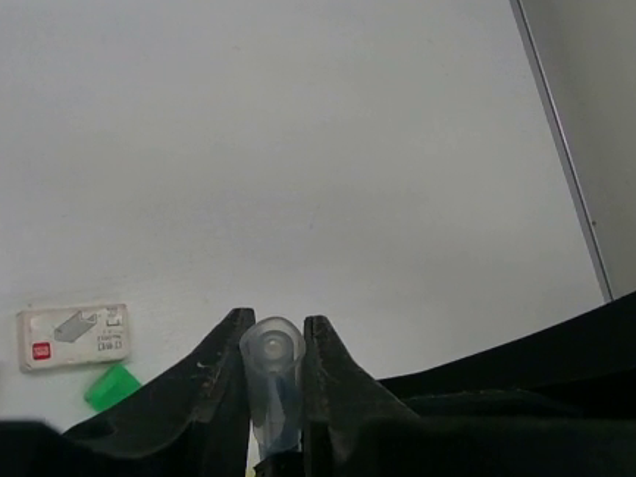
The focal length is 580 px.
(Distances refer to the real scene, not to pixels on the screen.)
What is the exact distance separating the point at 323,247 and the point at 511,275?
22.9 centimetres

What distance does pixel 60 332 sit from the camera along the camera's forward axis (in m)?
0.286

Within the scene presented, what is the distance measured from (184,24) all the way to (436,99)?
262 millimetres

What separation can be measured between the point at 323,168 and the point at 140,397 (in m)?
0.370

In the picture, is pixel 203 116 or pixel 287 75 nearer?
pixel 203 116

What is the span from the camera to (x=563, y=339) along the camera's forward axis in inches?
5.45

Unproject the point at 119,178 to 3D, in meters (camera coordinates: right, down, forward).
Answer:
(-0.120, -0.036, 0.345)

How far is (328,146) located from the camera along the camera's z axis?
458 millimetres

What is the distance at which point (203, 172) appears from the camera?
0.381 m

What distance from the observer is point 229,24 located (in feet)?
1.408

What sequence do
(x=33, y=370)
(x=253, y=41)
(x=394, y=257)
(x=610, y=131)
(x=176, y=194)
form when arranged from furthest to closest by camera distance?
1. (x=610, y=131)
2. (x=394, y=257)
3. (x=253, y=41)
4. (x=176, y=194)
5. (x=33, y=370)

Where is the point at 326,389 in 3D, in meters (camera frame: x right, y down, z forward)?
(0.001, 0.024, 0.091)

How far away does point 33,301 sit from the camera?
0.297m

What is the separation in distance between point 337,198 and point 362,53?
0.149 metres

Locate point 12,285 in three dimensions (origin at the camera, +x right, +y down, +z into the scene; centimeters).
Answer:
(-16.0, 2.5, 29.3)

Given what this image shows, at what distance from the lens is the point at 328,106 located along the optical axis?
1.539 ft

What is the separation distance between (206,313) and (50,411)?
0.106 meters

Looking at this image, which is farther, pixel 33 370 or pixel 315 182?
pixel 315 182

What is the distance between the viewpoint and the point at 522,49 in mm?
691

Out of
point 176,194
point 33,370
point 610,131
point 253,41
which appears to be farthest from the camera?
point 610,131

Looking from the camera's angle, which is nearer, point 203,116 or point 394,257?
point 203,116

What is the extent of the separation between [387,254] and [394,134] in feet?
0.373

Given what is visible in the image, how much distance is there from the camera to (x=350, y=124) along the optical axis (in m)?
0.480
